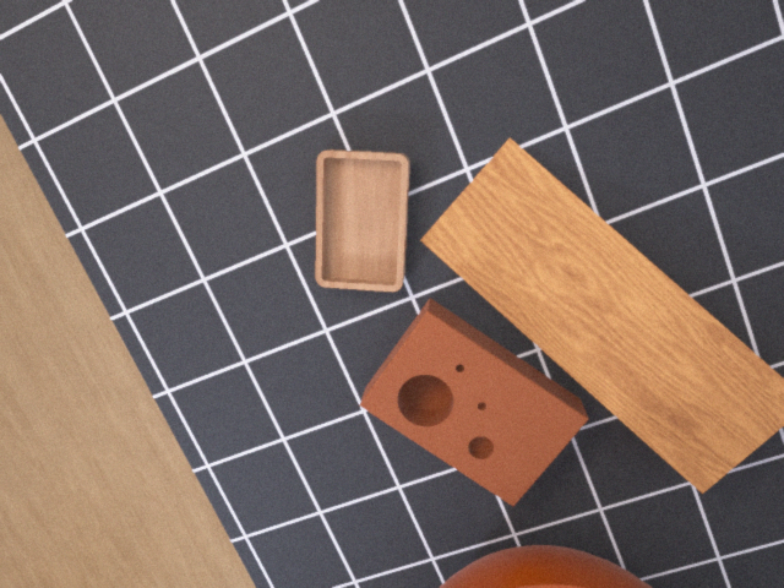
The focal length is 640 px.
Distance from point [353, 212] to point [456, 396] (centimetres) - 11 centimetres
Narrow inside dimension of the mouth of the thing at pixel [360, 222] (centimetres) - 4 centimetres
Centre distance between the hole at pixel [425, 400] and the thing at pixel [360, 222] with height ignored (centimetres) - 10 centimetres
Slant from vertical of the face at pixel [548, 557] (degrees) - 17°
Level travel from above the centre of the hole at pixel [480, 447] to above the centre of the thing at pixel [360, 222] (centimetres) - 13 centimetres
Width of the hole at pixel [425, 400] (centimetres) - 3 centimetres
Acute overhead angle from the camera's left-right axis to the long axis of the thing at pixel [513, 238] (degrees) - 40°
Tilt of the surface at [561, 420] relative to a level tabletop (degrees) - 0°
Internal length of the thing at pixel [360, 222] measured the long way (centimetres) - 6 centimetres
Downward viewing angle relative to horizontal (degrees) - 74°
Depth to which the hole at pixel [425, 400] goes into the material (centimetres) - 2 centimetres
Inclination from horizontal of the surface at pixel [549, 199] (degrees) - 8°
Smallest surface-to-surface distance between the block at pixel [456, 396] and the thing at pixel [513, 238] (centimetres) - 1 centimetre
